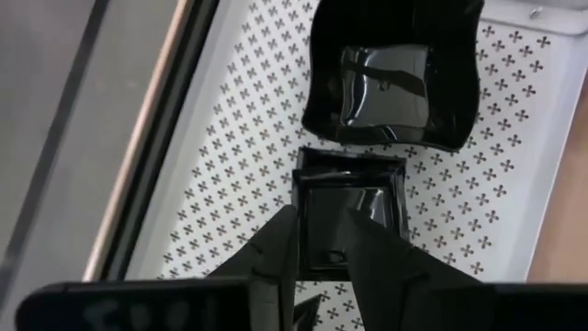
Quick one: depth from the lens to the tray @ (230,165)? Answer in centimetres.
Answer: 21
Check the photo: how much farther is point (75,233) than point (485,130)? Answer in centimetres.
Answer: 107
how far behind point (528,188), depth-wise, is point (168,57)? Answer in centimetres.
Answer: 4
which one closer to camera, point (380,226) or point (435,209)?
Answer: point (380,226)
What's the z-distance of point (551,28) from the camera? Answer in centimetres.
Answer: 18
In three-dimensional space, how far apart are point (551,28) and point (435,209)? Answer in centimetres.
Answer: 13
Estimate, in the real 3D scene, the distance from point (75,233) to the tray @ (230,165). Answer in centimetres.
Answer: 140
